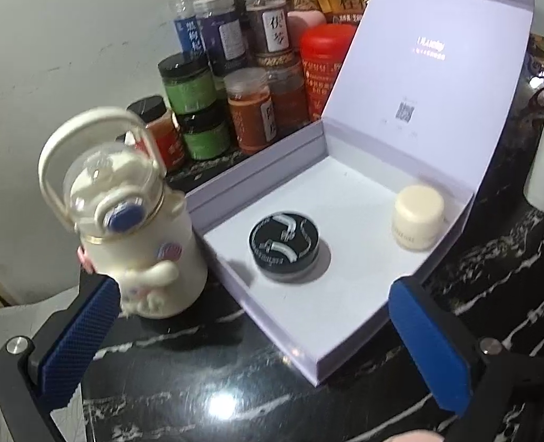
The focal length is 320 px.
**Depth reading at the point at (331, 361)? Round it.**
22 cm

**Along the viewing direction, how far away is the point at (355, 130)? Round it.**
37 cm

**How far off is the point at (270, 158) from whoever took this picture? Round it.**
39 cm

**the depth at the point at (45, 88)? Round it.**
43 cm

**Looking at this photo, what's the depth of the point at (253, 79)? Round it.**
40 cm

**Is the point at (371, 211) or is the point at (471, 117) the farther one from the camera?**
the point at (371, 211)

